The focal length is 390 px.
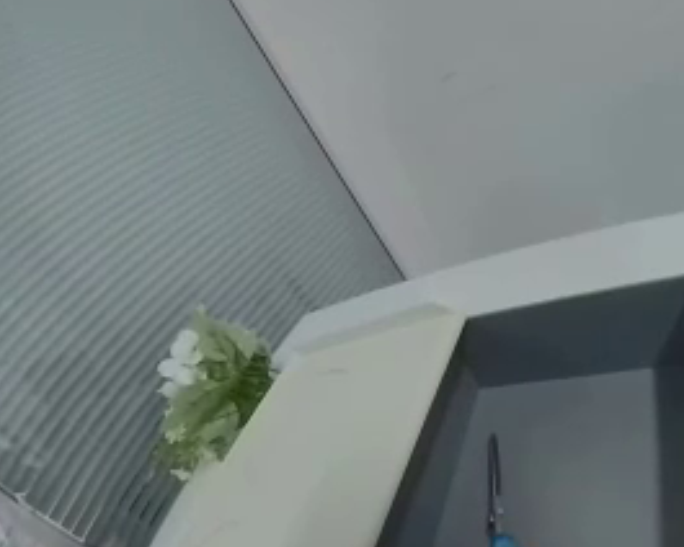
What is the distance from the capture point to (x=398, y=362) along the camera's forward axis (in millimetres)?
191

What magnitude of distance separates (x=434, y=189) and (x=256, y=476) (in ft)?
3.854

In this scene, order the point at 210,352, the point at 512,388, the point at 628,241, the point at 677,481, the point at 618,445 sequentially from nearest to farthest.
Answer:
1. the point at 677,481
2. the point at 618,445
3. the point at 512,388
4. the point at 628,241
5. the point at 210,352

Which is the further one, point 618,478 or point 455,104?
point 455,104

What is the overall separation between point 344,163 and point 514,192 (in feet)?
1.761

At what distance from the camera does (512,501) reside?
0.142 metres

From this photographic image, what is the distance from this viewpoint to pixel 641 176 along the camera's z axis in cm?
93.3

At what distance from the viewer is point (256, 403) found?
0.405m

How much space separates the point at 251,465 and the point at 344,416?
2.53 inches

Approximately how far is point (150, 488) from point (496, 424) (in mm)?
688

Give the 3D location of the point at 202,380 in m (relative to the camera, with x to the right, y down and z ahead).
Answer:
(-0.136, 0.095, 0.380)

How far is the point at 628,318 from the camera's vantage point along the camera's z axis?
148 mm

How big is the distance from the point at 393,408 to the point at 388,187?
3.963ft

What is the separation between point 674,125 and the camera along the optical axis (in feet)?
2.722

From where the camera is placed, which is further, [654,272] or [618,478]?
[654,272]

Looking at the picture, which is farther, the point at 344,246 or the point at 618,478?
the point at 344,246

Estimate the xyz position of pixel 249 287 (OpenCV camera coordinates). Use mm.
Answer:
(-208, 28, 937)

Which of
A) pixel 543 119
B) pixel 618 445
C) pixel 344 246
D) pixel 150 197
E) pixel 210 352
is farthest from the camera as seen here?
pixel 344 246

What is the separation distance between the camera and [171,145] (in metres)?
0.890

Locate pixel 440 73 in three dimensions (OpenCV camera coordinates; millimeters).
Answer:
(237, -570, 1098)

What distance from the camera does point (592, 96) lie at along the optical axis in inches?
36.13

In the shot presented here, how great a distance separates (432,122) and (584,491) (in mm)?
1174

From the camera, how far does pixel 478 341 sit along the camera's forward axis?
0.200 m
